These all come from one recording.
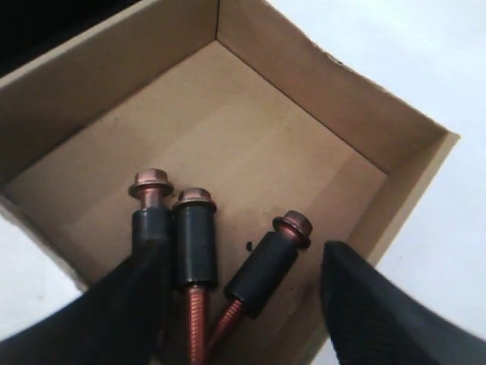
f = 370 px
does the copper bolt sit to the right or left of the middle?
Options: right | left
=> left
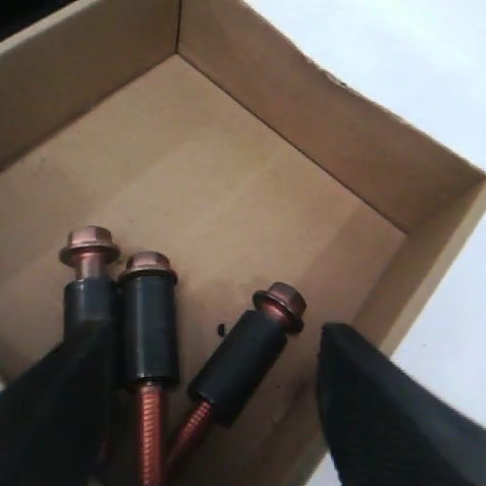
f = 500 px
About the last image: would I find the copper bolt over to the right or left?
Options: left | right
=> left
